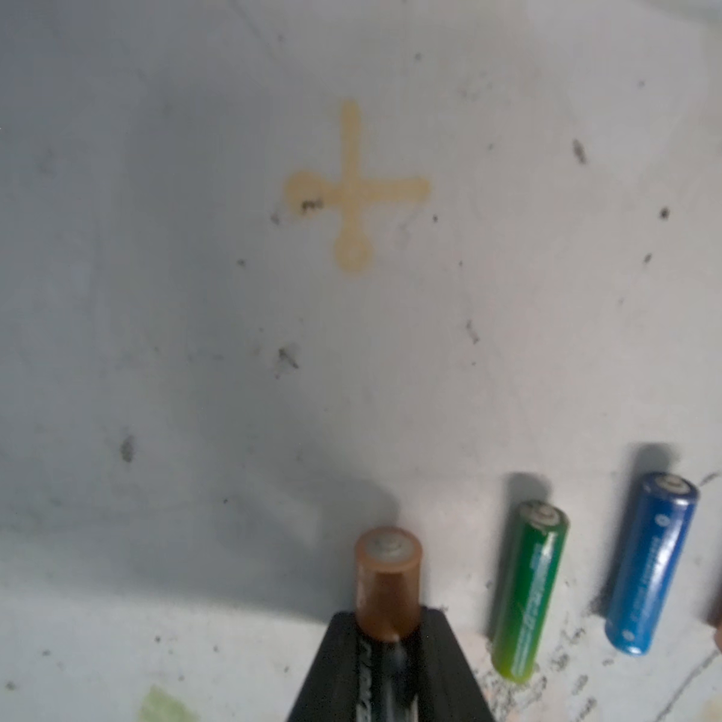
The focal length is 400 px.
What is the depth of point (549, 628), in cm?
10.6
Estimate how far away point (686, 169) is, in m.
0.071
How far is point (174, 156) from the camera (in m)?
0.065
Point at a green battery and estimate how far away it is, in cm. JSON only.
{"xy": [541, 522], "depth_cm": 8.6}
